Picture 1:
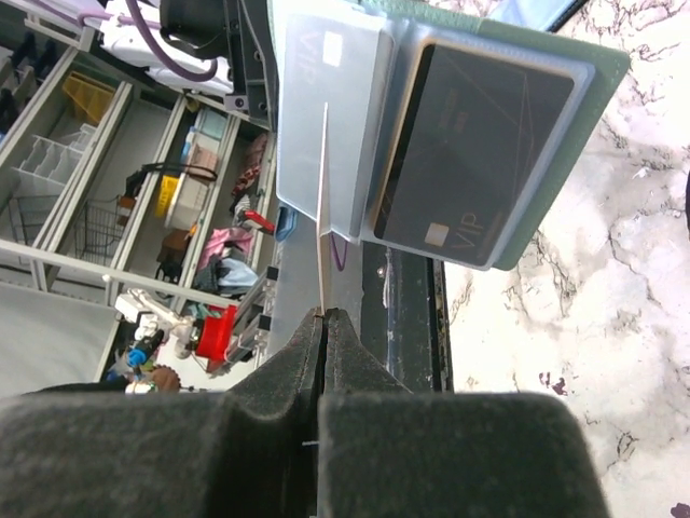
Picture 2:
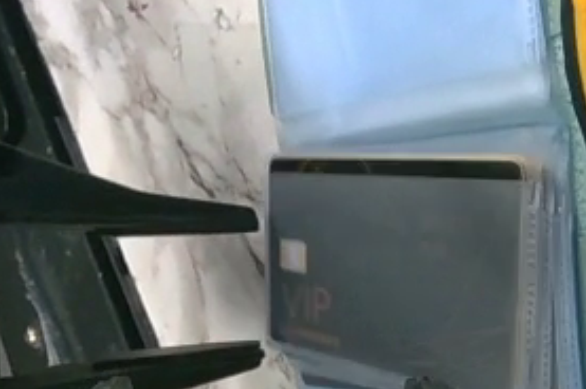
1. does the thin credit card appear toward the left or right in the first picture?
right
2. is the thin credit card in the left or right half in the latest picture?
right
